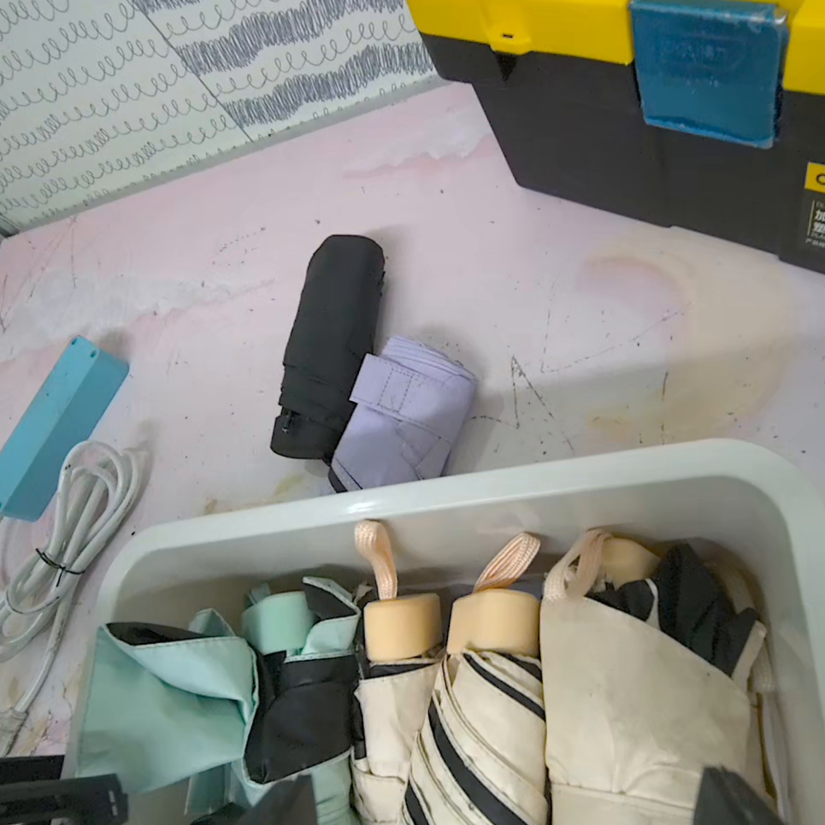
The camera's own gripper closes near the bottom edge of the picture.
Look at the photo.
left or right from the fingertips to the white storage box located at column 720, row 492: right
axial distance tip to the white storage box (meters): 0.106
